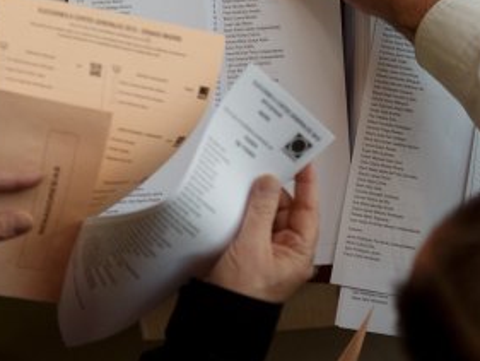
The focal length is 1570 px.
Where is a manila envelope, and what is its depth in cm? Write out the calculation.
Position in the image: (46, 202)
Endpoints: (9, 295), (55, 103)
Size in the image = √((55 − 9)² + (295 − 103)²) = 197 px
True size ≈ 12.6 cm
Depth = focal length × true size ÷ size in the image = 1570 × 12.6 ÷ 197 = 100.4 cm
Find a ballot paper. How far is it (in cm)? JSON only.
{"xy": [282, 4], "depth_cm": 119.3}
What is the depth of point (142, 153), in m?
1.004
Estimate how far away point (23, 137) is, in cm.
99.2
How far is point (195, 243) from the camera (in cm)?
100.9
